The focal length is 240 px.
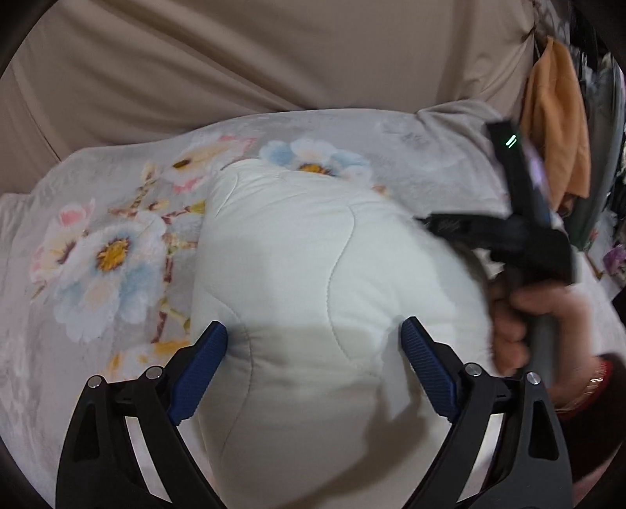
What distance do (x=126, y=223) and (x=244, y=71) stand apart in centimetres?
34.2

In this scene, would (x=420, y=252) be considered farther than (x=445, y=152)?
No

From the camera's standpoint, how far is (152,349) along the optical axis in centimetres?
17.9

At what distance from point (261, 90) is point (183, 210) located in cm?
29.6

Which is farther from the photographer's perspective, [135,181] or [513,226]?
[135,181]

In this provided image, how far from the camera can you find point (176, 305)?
214 millimetres

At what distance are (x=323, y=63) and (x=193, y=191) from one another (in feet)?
1.17

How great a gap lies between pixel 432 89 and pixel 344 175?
415 millimetres

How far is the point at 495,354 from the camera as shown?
0.12 m

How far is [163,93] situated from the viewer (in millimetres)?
320

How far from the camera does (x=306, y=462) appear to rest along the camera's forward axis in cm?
8.0

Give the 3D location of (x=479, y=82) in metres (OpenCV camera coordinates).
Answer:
(0.410, -0.424, 0.363)

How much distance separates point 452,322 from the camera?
0.400 ft

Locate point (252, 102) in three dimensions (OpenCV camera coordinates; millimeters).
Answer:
(-122, -314, 412)

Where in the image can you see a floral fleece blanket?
[98,254]

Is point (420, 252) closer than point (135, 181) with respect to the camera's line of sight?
Yes

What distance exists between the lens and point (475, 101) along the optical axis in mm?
397

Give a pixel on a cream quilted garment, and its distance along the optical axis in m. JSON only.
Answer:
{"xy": [313, 254], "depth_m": 0.125}

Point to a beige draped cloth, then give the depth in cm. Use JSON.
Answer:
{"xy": [234, 59], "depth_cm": 31.5}

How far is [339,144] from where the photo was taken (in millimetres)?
401

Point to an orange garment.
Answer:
(555, 129)
